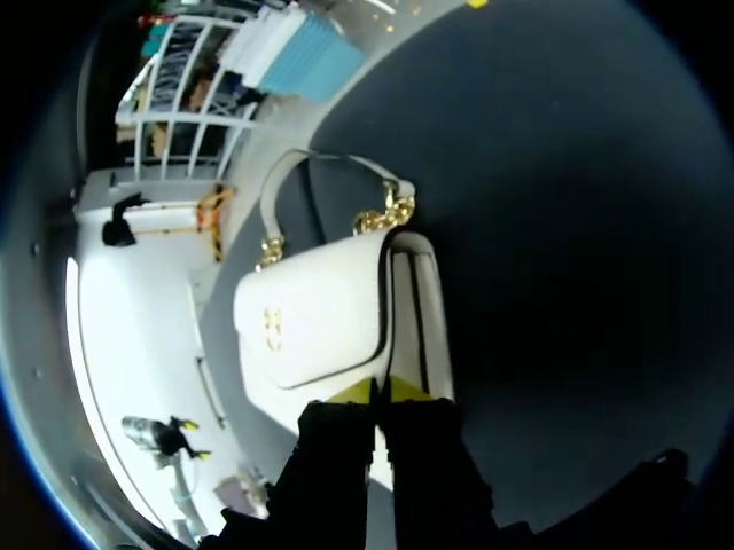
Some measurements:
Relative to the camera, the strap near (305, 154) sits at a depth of 0.21 meters.
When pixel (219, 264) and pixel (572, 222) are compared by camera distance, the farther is pixel (219, 264).
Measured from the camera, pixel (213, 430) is 2.00 meters away.
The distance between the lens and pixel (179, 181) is 2.35 meters.
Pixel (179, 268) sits 2.27 meters from the camera.
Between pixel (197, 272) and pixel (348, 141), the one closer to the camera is pixel (348, 141).
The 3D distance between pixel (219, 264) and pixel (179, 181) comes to 1.44 meters.
